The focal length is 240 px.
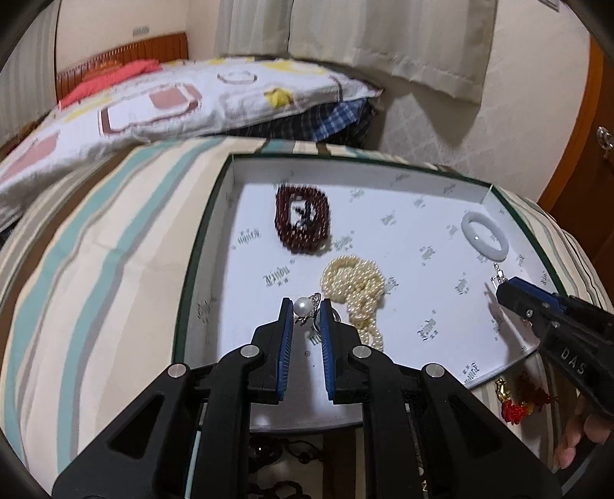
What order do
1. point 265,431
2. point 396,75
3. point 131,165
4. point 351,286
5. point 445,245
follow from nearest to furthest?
point 265,431 → point 351,286 → point 445,245 → point 131,165 → point 396,75

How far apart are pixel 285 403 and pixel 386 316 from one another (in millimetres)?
82

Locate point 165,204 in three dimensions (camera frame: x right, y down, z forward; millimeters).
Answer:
(-134, -42, 193)

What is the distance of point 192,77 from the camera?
519 mm

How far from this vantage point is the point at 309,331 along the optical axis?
0.132m

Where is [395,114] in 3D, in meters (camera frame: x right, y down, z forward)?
(0.341, -0.523, 0.764)

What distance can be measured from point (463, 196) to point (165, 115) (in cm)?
56.5

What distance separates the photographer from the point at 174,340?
0.086 m

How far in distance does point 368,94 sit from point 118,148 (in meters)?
0.785

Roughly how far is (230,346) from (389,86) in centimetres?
95.8

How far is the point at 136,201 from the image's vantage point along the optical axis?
0.635 feet

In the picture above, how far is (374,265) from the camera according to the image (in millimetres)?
153

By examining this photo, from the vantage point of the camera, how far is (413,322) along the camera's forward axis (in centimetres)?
14.1

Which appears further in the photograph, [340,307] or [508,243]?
[508,243]

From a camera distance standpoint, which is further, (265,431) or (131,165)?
(131,165)

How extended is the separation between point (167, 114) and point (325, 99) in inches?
18.05

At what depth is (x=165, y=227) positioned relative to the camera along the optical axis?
17.4 cm

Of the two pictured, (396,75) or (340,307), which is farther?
(396,75)

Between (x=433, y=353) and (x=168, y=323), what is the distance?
0.167m

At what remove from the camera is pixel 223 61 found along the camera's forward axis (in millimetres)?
948

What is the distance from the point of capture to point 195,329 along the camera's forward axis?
10.6 centimetres

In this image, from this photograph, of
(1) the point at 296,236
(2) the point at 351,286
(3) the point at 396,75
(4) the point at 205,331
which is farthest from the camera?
(3) the point at 396,75

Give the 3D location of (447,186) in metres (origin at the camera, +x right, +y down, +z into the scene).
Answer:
(0.169, -0.075, 0.241)
